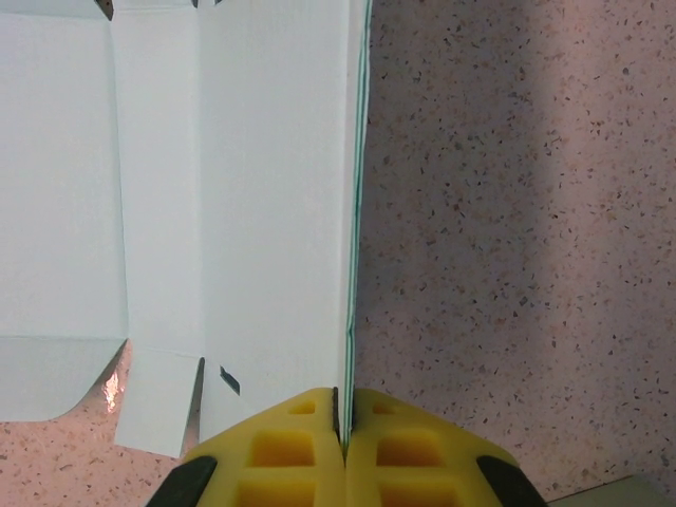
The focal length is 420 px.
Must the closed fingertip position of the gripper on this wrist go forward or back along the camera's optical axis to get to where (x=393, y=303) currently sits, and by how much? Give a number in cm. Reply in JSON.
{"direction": "forward", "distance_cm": 11.0}

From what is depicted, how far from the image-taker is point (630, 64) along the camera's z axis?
7.80 inches

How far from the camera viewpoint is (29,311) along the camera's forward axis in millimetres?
193

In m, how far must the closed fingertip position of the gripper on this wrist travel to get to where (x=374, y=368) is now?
0.12

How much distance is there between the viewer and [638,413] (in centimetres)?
21.6

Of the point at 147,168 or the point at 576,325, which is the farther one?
the point at 576,325

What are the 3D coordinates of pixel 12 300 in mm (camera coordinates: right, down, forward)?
(-154, 20, 192)

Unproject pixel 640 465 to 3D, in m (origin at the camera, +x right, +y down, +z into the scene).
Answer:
(0.161, 0.111, 0.219)

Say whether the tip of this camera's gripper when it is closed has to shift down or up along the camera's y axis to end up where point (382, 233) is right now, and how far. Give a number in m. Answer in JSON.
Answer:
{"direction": "up", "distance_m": 0.046}

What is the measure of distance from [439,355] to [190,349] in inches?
4.79

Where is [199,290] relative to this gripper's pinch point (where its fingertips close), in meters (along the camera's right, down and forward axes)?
(-0.067, -0.019, 0.101)

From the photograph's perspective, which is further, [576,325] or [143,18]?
[576,325]

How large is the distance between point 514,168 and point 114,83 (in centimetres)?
19.0

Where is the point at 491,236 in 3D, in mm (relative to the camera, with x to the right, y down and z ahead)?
(75, -11, 203)

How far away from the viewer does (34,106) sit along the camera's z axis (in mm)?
182

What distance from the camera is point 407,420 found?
0.240 ft

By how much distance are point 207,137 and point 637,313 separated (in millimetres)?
229

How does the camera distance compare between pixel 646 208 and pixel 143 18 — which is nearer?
pixel 143 18

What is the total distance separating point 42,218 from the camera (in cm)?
18.8

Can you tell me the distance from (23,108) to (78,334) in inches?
4.12

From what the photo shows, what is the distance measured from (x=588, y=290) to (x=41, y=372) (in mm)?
268

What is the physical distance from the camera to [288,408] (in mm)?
79

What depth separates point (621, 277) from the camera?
208mm

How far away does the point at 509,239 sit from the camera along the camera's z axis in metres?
0.20

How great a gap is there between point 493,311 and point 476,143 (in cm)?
8.3
